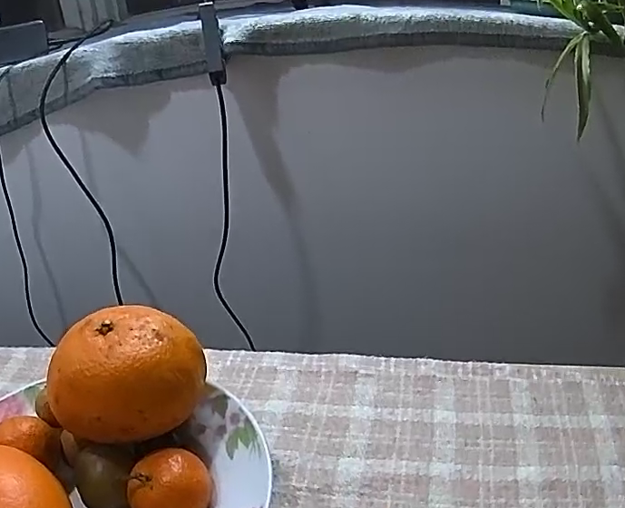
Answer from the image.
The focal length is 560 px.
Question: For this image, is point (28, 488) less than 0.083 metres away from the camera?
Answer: no

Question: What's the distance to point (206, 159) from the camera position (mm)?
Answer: It's about 484 millimetres away.

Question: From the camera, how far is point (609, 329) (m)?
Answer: Close to 0.507 metres.

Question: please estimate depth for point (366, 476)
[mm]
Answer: Somewhere near 257 millimetres.

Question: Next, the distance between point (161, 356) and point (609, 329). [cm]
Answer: Around 46.2 centimetres, point to point.

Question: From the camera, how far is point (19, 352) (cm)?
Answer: About 36.4 centimetres from the camera.

